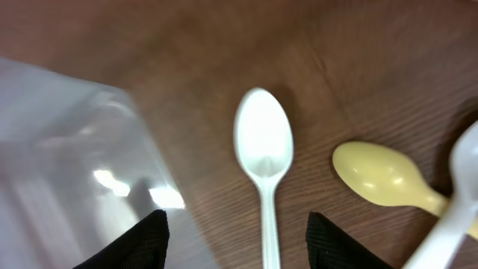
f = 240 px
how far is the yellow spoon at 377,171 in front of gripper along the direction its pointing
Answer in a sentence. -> To be level with the yellow spoon at 377,171, the gripper must still advance 5.1 centimeters.
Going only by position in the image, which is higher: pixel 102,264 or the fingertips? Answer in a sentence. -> In the image, the fingertips appear higher than pixel 102,264.
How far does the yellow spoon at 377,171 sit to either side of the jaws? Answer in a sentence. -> The side offset from the fingertips to the yellow spoon at 377,171 works out to 8.4 centimeters right.
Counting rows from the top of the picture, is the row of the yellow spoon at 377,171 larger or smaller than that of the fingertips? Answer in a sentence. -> The row number is smaller for the yellow spoon at 377,171.
